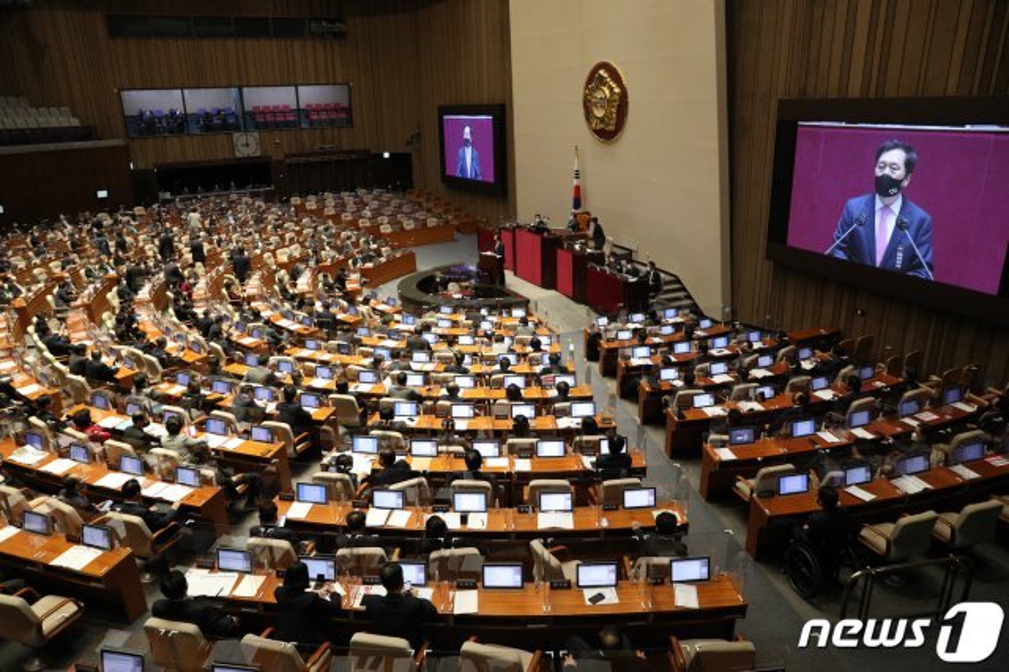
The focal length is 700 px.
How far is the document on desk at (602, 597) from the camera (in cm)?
634.8
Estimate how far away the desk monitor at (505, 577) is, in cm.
648.4
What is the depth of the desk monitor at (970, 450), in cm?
860.2
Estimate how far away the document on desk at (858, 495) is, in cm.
806.2
